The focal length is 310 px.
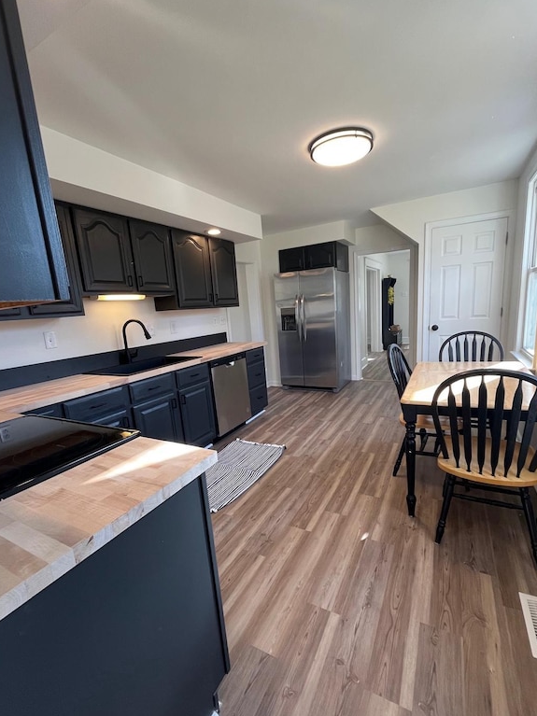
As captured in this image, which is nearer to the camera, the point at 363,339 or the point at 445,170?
the point at 445,170

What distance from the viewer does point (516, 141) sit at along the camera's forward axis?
240cm

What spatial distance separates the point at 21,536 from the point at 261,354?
3.33 metres

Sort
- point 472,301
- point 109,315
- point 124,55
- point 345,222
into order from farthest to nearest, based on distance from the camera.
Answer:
point 345,222, point 472,301, point 109,315, point 124,55

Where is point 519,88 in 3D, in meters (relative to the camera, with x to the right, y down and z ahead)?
(1.42, -1.51, 1.80)

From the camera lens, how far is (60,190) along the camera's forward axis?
208 centimetres

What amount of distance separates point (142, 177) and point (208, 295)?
4.08 ft

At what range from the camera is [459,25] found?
138cm

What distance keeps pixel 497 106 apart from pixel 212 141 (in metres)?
1.79

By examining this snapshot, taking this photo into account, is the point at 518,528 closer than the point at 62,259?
No

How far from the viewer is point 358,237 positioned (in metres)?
4.78

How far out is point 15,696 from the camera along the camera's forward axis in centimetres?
53

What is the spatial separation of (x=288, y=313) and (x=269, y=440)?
217 cm

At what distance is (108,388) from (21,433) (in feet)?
3.33

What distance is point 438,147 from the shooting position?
2.44m

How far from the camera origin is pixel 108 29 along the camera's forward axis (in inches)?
51.3

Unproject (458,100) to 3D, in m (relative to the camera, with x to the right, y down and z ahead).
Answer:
(1.12, -1.51, 1.88)

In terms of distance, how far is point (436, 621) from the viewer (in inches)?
49.1

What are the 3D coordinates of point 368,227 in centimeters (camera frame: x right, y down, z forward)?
(148, -192, 469)

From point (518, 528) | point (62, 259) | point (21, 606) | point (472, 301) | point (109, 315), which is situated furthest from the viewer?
point (472, 301)

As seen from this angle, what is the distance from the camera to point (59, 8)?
112 centimetres

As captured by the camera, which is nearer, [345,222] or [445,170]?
[445,170]

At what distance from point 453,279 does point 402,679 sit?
3.66 m
